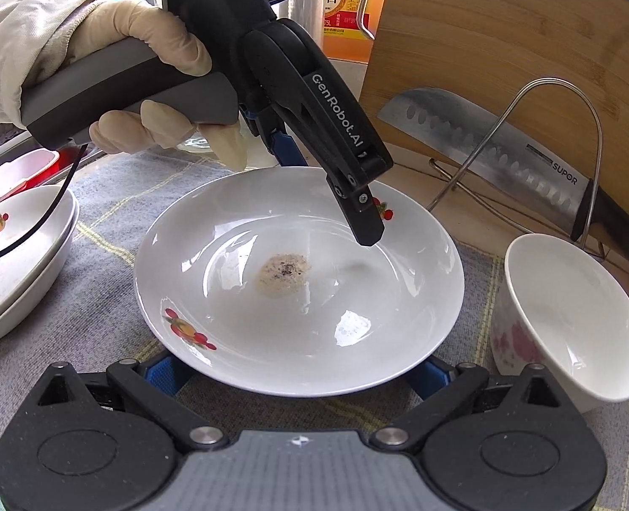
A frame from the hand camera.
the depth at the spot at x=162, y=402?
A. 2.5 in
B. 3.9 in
A. 2.5 in
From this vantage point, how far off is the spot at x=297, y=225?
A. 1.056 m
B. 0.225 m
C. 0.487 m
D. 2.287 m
B. 0.225 m
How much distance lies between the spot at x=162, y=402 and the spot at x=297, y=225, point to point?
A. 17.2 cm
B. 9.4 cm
A. 17.2 cm
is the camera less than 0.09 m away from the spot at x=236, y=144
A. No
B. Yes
A. No
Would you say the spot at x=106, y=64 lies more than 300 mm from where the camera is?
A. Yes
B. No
B. No
